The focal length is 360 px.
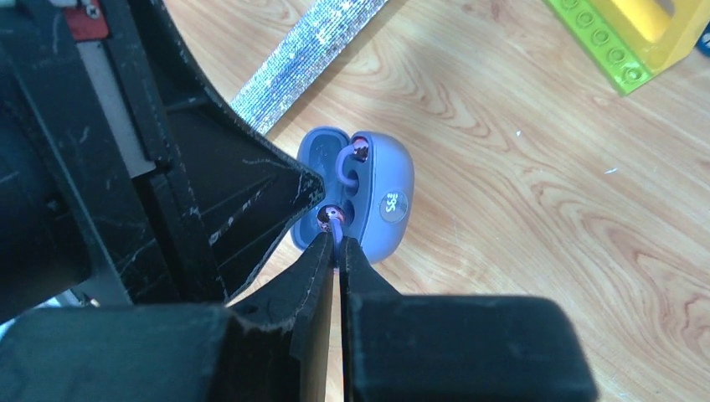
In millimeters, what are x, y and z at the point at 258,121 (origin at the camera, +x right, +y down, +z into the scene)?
(-76, -64, 293)

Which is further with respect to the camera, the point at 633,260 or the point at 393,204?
the point at 633,260

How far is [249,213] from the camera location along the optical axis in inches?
5.21

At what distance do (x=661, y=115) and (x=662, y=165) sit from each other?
1.29 inches

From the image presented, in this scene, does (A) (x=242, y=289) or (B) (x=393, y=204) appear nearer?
(A) (x=242, y=289)

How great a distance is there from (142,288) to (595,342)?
0.922 feet

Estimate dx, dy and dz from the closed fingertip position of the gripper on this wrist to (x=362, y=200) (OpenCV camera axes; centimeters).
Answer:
(1.1, -1.7, 1.1)

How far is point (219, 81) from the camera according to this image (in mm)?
342

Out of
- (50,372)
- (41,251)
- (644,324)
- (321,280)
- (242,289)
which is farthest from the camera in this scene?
(644,324)

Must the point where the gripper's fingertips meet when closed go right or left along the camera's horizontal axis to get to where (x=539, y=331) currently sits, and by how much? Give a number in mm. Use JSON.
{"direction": "right", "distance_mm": 23}

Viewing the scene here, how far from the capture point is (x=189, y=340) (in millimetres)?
32

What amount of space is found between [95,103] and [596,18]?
0.29 m

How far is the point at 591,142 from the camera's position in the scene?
0.803ft

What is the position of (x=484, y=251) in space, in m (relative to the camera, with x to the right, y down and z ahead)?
(0.099, 0.039, 0.267)

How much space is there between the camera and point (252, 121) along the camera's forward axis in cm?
29.2

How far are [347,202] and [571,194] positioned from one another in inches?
6.89

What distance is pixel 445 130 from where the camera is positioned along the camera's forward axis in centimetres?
27.6

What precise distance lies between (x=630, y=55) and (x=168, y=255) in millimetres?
285

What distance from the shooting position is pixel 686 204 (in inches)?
8.98

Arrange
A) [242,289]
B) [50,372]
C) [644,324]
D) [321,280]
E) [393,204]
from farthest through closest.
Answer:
[644,324], [393,204], [242,289], [321,280], [50,372]

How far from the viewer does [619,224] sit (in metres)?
0.24

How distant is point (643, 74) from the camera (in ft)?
0.74

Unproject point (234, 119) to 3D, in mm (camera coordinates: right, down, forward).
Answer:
(-36, -25, 112)

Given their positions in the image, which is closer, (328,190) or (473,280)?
(328,190)

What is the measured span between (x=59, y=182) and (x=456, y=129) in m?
0.25

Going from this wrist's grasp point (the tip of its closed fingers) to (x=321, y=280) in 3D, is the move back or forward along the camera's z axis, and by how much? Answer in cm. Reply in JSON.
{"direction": "back", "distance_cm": 5.1}

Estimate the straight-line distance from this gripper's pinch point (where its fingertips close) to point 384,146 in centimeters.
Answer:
4.7
